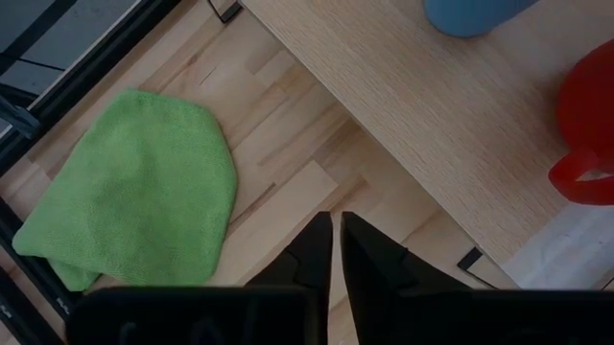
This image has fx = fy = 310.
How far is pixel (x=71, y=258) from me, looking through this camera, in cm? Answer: 30.5
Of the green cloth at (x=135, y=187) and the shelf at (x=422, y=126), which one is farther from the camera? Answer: green cloth
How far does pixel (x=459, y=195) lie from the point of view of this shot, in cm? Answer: 19.8
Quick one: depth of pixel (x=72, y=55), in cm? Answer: 140.9
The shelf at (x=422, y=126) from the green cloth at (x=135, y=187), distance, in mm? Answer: 304
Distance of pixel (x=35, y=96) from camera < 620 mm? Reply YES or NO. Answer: YES.
